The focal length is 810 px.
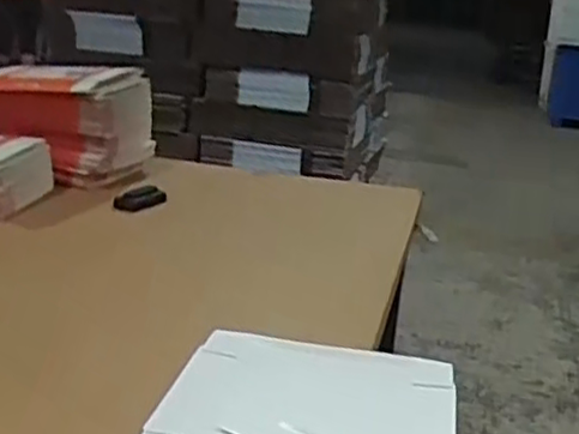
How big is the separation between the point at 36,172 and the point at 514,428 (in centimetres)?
135.2

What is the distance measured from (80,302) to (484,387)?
4.235 feet

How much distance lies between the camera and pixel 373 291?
162.9 cm

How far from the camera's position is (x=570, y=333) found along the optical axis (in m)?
2.58

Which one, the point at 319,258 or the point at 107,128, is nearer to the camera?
the point at 107,128

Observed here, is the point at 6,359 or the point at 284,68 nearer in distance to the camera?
the point at 6,359

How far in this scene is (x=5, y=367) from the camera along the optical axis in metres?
1.22

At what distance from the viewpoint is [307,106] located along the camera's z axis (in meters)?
2.41

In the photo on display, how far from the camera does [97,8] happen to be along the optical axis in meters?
2.35

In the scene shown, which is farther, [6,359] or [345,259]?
[345,259]

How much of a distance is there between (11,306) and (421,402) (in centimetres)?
68.9

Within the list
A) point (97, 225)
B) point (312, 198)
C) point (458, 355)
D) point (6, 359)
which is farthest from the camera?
point (458, 355)

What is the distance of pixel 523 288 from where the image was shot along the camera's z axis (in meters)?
2.75

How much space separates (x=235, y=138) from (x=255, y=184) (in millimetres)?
885

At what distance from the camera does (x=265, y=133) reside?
2.45 meters

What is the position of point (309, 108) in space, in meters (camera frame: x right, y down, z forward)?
(0.061, -0.324, 2.436)

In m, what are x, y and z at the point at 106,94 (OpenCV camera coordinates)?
(-0.312, -0.209, 1.399)

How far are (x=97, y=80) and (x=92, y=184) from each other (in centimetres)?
18.8

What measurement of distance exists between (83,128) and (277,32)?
1022 millimetres

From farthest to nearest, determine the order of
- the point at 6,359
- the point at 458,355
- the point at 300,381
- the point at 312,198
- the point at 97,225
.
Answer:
the point at 458,355 > the point at 312,198 > the point at 97,225 > the point at 6,359 > the point at 300,381

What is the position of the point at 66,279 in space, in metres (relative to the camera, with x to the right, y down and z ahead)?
(-0.353, 0.100, 1.302)

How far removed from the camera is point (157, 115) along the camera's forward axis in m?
2.46

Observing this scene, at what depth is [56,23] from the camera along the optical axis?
2.39m
